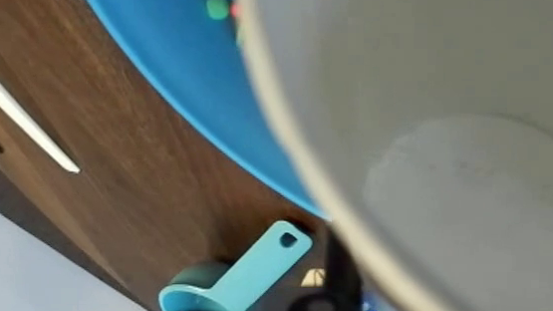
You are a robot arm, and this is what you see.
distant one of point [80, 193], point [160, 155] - point [80, 193]
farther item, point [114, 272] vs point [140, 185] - point [114, 272]
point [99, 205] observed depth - 486 mm
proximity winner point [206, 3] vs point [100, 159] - point [206, 3]
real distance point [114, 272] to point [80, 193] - 116 mm
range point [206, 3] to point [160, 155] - 196 mm
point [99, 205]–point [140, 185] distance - 68 mm
